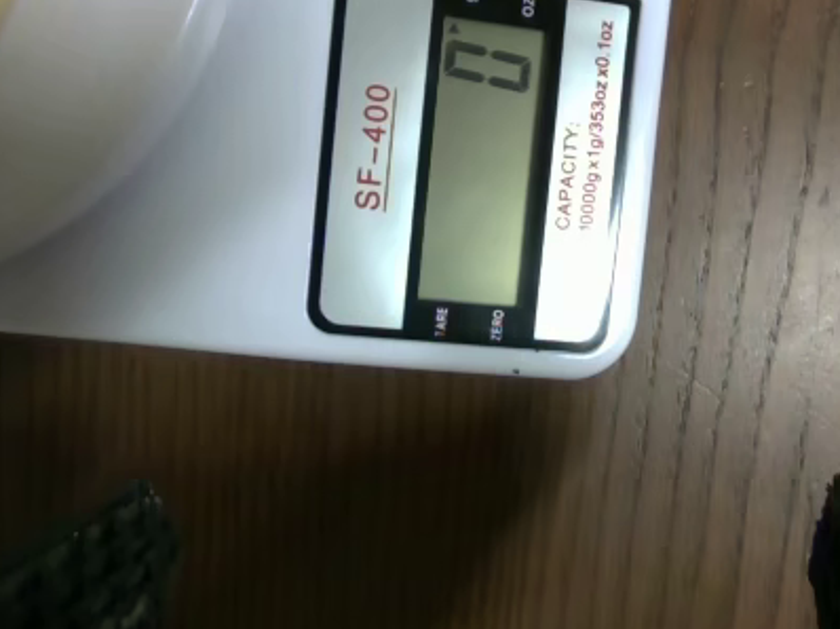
In the end effector's frame, what displacement reaches the white scale @ [376, 212]?
A: 0.9 in right / 1.2 in down / 1.9 in forward
B: 0.9 in left / 1.2 in down / 1.9 in forward
C: 0.9 in right / 1.2 in up / 1.9 in forward
D: 0.9 in left / 1.2 in up / 1.9 in forward
D
need to line up on the display @ [488, 91], how much each way
A: 0.1 in left / 1.9 in up
B: 0.1 in left / 1.9 in down
A
Determine the axial distance between the fingertips and the display @ [488, 91].
A: 6.3 in
B: 3.9 in
C: 1.4 in
D: 2.3 in
D
